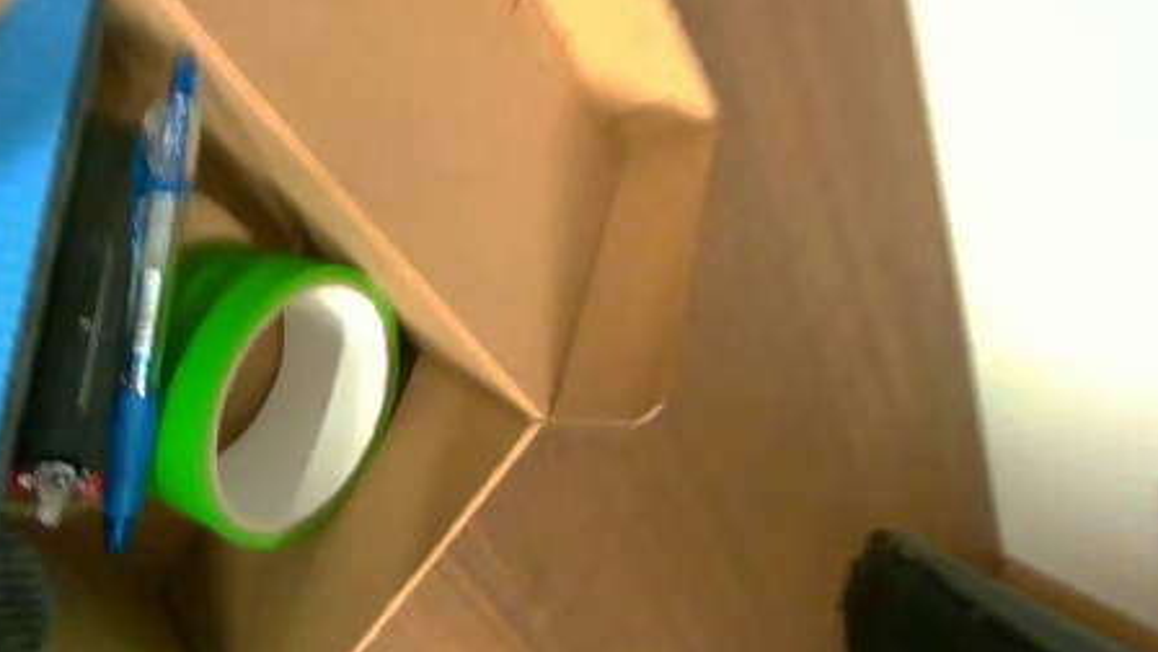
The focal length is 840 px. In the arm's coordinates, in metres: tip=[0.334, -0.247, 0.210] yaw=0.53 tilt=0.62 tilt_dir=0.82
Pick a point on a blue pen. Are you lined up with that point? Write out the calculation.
Blue pen: at (164, 169)
Going straight down, the gripper lands at: (127, 269)
Error right in the picture ≈ 0.008 m
Error up in the picture ≈ 0.026 m
Picture right, in the arm's axes = (cos(yaw), sin(yaw)) = (cos(0.53), sin(0.53)) = (0.863, 0.506)
Picture up, in the arm's axes = (-sin(yaw), cos(yaw)) = (-0.506, 0.863)
Move = error right · picture right + error up · picture up = 0.008 · (0.863, 0.506) + 0.026 · (-0.506, 0.863) = (-0.006, 0.026) m
Target = tip + move = (0.334, -0.247) + (-0.006, 0.026) = (0.328, -0.221) m
Length of the move = √((-0.006)² + 0.026²) = 0.027 m
Lined up (within 0.02 m)? 0.027 ≥ 0.02, so no
